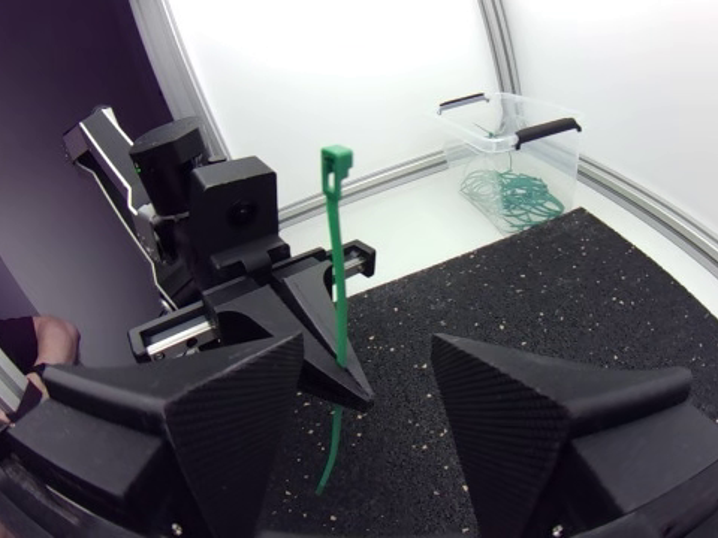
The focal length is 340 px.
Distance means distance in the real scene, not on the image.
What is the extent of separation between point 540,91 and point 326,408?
0.761 m

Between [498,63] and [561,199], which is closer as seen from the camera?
[561,199]

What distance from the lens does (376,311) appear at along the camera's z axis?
1.514 feet

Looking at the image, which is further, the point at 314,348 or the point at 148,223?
the point at 148,223

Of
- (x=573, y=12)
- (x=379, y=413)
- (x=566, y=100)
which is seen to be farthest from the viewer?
(x=566, y=100)

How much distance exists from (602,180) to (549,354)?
1.311 ft

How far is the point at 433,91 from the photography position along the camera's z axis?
2.325ft

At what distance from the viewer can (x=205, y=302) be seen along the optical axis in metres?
0.166

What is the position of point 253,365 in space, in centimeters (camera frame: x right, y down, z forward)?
(-2.5, 2.3, 7.7)

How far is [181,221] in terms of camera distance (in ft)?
0.722

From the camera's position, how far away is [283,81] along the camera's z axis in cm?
65.2

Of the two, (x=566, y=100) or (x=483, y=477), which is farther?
(x=566, y=100)

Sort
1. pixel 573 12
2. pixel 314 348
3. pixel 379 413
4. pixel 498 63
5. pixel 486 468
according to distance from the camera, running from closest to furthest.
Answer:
pixel 486 468, pixel 314 348, pixel 379 413, pixel 573 12, pixel 498 63

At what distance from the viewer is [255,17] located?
55.8cm

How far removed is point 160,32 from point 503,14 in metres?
0.774

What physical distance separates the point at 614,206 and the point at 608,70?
245 mm

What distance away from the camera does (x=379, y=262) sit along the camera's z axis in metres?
0.570

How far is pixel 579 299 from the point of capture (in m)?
0.350

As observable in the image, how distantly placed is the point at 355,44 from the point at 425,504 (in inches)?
31.45

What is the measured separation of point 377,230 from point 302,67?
39.8 centimetres

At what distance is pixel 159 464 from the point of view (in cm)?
4.2

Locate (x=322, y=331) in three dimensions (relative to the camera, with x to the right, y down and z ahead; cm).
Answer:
(-1.7, 2.9, 15.7)

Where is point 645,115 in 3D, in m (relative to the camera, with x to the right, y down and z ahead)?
(0.460, -0.241, 0.358)
